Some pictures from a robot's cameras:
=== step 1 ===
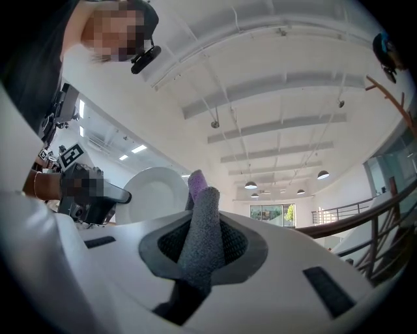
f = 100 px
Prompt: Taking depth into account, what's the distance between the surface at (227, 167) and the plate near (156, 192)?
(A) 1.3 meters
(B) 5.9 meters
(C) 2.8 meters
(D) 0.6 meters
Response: B

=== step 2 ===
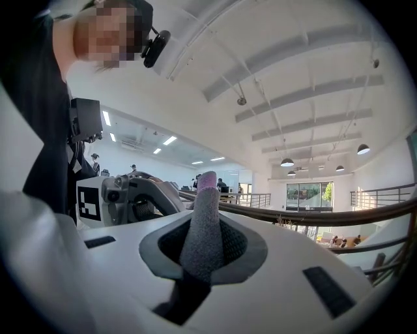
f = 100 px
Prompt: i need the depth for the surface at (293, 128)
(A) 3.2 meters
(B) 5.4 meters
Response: A

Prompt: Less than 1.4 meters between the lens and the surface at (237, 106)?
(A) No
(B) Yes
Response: A

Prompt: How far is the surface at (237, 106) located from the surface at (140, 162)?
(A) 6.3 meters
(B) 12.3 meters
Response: A

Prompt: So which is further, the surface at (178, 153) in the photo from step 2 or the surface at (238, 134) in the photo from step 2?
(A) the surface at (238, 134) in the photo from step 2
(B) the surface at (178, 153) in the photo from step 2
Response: B

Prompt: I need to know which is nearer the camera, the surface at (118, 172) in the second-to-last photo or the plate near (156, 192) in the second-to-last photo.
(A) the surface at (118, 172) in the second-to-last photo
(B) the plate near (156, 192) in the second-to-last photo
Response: B

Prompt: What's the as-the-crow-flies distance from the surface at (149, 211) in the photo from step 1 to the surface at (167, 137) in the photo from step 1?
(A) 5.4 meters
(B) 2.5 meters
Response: B

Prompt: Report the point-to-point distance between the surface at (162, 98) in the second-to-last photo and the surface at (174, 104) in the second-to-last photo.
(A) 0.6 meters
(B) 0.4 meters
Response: B

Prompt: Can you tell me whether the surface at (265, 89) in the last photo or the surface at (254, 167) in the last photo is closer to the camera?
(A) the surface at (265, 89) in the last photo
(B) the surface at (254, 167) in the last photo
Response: A

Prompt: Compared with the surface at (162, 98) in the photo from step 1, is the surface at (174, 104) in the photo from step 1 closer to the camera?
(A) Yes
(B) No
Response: B

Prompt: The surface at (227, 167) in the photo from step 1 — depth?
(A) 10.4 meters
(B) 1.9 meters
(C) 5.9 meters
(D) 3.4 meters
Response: C

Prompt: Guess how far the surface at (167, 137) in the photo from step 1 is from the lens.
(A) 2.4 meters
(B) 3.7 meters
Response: A

